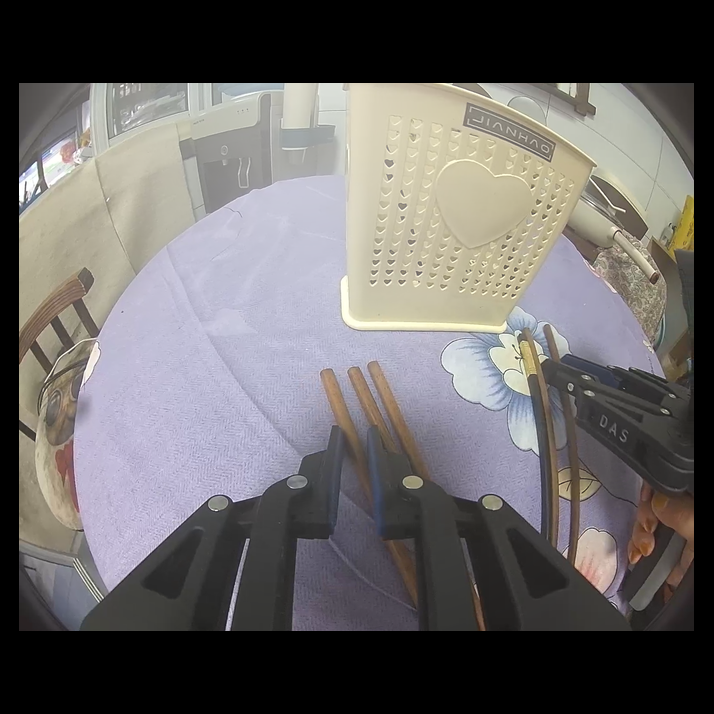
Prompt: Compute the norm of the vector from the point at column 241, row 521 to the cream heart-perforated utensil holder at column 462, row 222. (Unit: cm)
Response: 15 centimetres

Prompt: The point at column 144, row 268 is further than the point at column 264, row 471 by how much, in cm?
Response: 10 centimetres

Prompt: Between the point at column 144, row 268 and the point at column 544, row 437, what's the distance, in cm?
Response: 43 centimetres

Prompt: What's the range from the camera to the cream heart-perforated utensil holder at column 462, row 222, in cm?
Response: 11 centimetres

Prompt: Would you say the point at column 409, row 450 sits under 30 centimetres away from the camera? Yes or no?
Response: yes

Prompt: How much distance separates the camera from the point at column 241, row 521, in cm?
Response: 6 centimetres

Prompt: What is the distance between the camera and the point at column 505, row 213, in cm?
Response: 10 centimetres

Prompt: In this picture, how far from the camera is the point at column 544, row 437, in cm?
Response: 13 centimetres

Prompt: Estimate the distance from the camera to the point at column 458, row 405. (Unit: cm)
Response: 14 centimetres

